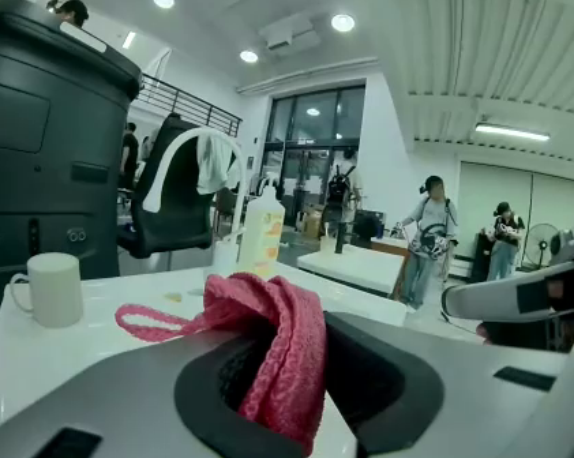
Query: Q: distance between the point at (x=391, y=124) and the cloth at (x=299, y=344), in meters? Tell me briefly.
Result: They're about 5.49 m apart.
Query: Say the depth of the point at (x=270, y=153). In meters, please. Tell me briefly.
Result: 6.60 m, roughly.
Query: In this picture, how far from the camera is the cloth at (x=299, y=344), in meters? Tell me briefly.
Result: Estimated at 0.08 m.
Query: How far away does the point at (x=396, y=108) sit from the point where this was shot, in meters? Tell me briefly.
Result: Around 2.57 m.
